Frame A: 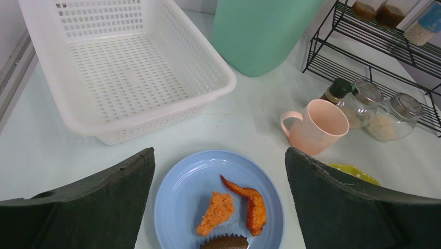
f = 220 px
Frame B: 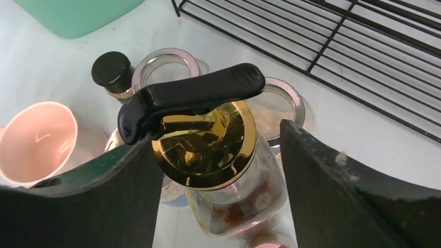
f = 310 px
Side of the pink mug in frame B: left.
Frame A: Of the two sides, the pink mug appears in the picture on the right.
